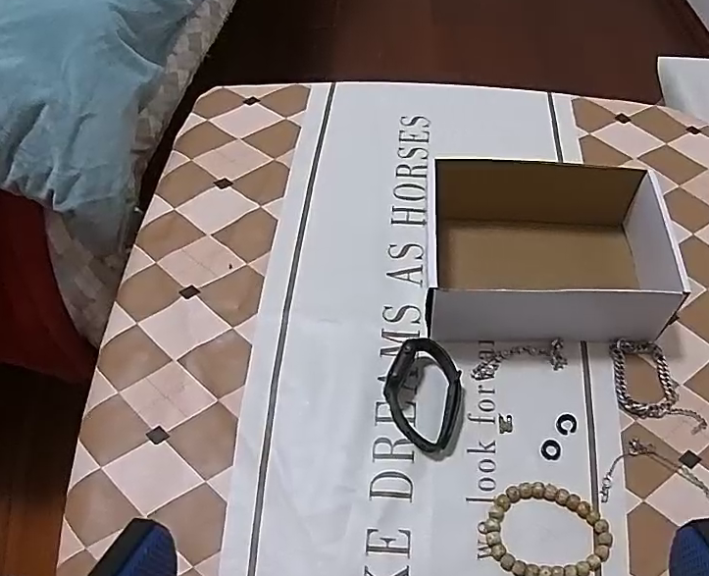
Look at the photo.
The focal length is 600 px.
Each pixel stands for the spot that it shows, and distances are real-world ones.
est. distance pixel (582, 31) to pixel (321, 427): 144.4 cm.
pixel (582, 31) depth: 143.9 cm.
pixel (360, 325) distance from lens: 45.2 cm.
